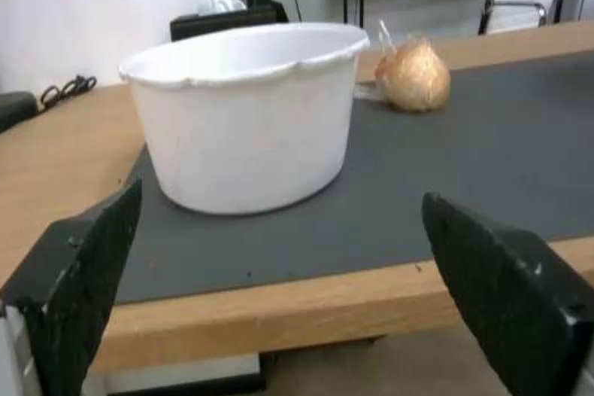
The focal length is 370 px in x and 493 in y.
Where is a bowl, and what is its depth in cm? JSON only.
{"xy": [245, 112], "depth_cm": 25.6}
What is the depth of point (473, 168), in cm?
32.6
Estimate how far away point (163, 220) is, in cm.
31.2
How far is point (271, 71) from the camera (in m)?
0.243
